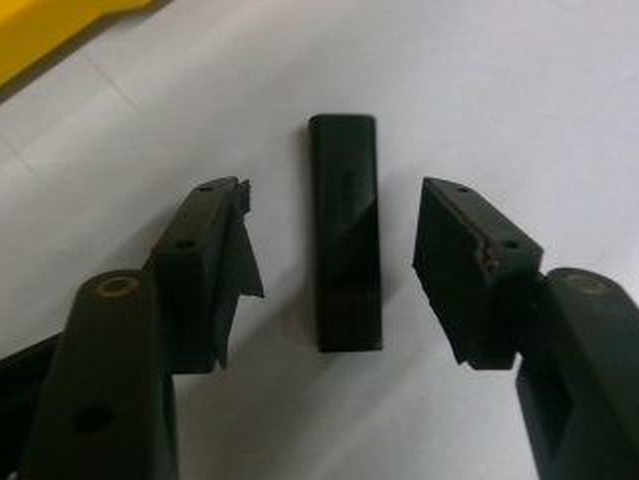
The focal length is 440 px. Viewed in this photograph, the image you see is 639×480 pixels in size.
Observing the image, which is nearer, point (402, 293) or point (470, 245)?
point (470, 245)

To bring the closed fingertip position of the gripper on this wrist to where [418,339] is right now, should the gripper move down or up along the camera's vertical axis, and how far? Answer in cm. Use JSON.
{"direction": "down", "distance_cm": 3.1}

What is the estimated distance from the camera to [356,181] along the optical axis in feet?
0.366

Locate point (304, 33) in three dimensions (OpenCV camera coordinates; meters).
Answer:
(-0.004, -0.061, 0.127)

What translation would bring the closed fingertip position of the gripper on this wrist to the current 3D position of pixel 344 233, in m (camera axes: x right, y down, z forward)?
(0.004, 0.003, 0.002)

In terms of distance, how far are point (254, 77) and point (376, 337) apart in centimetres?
7.9

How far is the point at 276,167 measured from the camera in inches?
4.67

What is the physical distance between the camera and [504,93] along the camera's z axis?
132 millimetres

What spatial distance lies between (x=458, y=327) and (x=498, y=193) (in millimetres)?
54

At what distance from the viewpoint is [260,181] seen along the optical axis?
11.7cm

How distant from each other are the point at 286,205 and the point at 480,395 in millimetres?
72

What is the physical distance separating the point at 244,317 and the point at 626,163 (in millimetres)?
123

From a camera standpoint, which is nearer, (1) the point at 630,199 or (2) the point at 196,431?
(2) the point at 196,431

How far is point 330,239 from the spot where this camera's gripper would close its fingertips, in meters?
0.005

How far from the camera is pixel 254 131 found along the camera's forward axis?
120 millimetres

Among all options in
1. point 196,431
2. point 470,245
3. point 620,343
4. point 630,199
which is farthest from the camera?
point 630,199

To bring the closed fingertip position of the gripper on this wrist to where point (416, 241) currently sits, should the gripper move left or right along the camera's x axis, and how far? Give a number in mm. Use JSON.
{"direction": "right", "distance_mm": 23}

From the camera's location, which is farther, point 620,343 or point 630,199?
point 630,199

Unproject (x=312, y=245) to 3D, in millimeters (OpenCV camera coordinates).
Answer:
(-2, 1, 116)

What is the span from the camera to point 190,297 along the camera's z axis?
75mm

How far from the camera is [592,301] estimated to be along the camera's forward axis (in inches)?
2.75

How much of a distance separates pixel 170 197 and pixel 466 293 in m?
0.077

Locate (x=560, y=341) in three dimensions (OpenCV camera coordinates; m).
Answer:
(0.036, 0.015, 0.066)

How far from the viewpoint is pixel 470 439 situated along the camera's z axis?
0.113 m

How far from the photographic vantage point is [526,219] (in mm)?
126

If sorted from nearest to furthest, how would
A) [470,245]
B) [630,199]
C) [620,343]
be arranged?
[620,343], [470,245], [630,199]

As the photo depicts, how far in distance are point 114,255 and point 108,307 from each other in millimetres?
48
